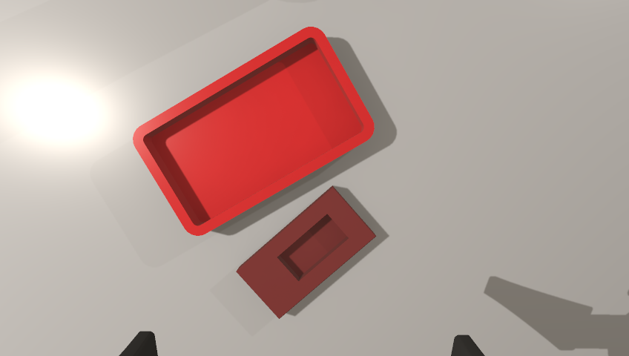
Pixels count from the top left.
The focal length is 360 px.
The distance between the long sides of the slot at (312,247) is 2.5 cm.
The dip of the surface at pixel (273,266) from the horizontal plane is 0 deg.
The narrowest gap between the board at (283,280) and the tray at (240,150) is 1.8 cm.
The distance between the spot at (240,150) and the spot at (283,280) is 10.5 cm.
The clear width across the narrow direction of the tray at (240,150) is 7.7 cm.
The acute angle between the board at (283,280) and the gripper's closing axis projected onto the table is 42 deg.
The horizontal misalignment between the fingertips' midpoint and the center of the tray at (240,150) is 8.6 cm.
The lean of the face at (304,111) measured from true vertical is 90 deg.
